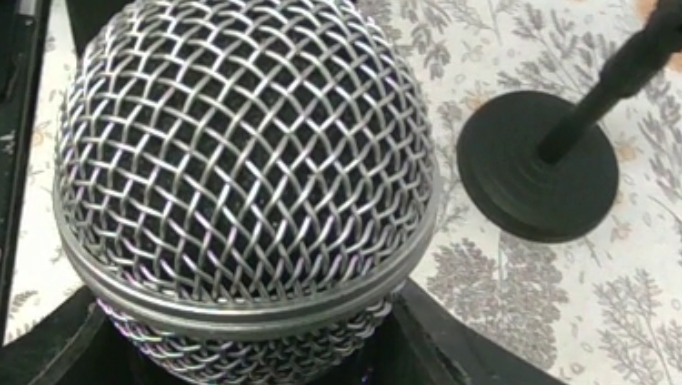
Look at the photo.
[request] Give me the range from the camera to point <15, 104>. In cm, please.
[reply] 48.7
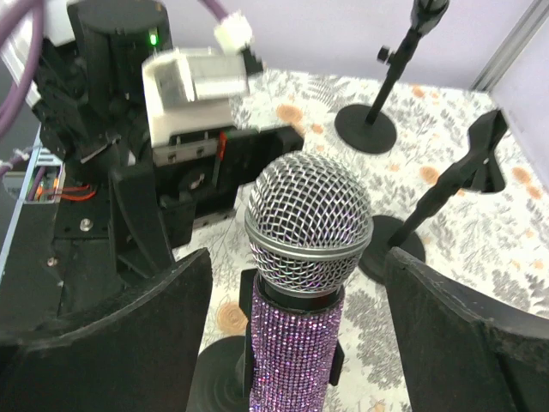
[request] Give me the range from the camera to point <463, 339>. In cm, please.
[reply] 7.5
